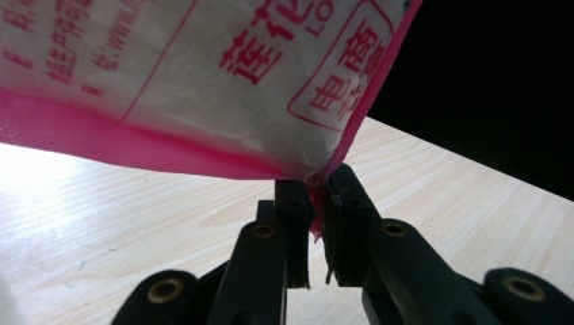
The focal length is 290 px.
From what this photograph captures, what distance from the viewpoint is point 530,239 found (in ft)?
0.670

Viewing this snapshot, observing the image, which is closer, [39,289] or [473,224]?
[39,289]

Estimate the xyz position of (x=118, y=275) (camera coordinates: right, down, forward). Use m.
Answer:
(-0.088, 0.059, 0.153)

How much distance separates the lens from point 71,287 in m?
0.145

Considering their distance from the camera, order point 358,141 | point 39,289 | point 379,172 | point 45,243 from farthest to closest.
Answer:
point 358,141
point 379,172
point 45,243
point 39,289

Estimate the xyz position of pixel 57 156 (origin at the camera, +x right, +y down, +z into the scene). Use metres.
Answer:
(-0.193, -0.005, 0.245)

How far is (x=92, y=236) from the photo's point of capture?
0.174m

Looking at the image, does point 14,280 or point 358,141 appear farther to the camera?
point 358,141

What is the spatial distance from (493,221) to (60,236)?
291 millimetres

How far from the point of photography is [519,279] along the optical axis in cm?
5.5

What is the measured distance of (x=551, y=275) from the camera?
17.7 cm

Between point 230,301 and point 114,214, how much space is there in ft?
0.576

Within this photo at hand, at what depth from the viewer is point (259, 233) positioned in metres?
0.072

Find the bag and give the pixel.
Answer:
(203,81)

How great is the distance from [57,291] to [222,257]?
0.080 metres

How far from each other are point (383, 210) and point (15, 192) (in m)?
0.261

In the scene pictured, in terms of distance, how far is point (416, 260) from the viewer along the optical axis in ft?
0.199

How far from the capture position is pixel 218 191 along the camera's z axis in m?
0.221
